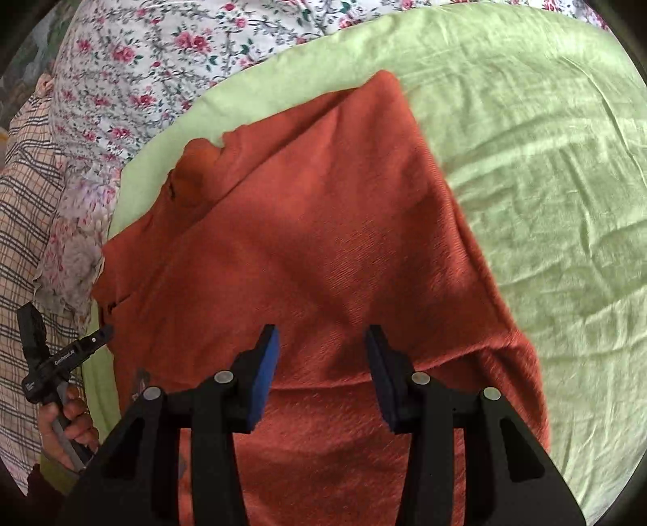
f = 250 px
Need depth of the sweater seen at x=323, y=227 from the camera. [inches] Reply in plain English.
Roughly 6.3 in.
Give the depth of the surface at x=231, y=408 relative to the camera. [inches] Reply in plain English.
The surface at x=231, y=408 sits about 2.6 in away.
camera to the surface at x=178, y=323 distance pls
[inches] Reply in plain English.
It's 8.2 in away.
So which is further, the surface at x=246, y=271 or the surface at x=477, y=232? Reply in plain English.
The surface at x=246, y=271 lies farther out.
